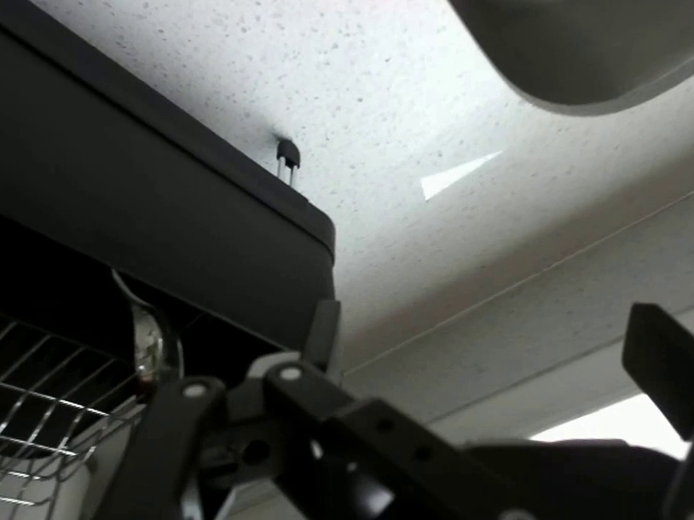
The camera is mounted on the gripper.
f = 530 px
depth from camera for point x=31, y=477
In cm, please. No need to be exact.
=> 59 centimeters
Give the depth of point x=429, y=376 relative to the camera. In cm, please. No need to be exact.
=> 57 centimeters
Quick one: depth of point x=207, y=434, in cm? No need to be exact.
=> 10 centimeters
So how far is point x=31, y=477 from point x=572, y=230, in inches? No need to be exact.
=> 24 inches
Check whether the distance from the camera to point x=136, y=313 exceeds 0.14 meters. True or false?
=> True
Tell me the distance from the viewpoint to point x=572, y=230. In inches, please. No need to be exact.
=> 20 inches
